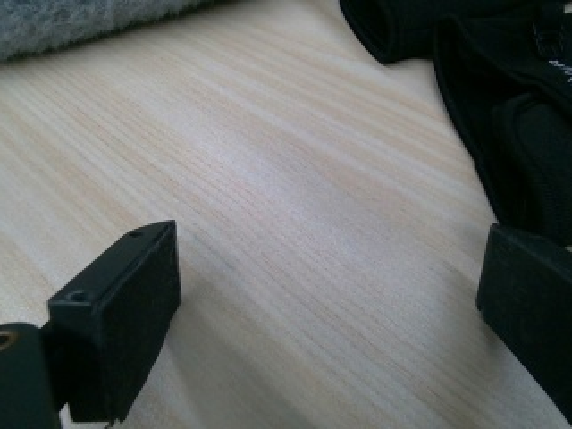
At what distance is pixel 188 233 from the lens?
0.113 meters

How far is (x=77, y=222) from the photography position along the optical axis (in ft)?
0.380

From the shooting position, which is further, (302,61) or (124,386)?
(302,61)

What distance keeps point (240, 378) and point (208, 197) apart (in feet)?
0.174

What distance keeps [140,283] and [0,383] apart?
0.025 m

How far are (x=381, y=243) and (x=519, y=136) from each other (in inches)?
1.98

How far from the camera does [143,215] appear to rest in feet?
0.383

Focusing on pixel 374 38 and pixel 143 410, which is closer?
pixel 143 410

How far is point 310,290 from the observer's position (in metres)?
0.104

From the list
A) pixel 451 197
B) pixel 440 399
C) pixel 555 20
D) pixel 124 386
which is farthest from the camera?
pixel 555 20

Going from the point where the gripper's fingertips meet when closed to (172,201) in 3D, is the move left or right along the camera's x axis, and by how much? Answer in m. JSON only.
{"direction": "left", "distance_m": 0.045}

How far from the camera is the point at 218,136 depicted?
13.1 cm

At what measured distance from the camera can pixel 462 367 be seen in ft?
0.307

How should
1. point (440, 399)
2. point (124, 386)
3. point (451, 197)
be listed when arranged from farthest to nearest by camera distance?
point (451, 197) → point (440, 399) → point (124, 386)

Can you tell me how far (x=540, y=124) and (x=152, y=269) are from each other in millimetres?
113

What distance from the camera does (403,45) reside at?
140 millimetres

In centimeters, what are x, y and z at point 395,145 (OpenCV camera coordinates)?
(3.6, -2.3, 12.7)

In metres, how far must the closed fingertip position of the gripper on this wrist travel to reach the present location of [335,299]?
0.019

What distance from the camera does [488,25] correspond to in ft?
0.446

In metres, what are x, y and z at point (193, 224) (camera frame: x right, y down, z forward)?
(-0.027, 0.003, 0.115)

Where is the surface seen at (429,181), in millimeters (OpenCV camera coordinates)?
(45, -10, 120)

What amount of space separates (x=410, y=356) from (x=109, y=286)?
0.234 ft

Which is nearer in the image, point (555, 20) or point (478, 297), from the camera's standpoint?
point (478, 297)

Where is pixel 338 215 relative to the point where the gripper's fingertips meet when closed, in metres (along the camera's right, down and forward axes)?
(0.005, -0.006, 0.003)

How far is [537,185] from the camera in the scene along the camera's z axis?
0.325ft

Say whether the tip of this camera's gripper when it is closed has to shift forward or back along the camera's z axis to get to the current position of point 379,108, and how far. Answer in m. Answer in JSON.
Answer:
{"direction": "forward", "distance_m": 0.023}

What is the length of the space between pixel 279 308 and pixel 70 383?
5.3 cm
